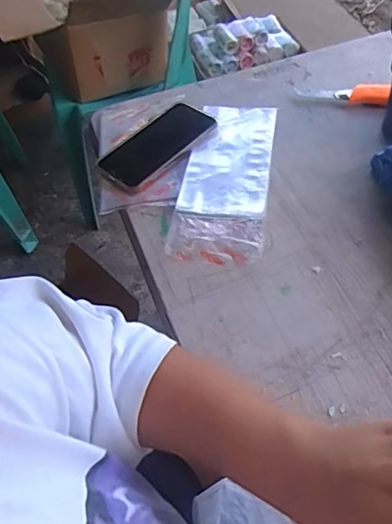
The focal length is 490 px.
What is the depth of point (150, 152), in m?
0.63
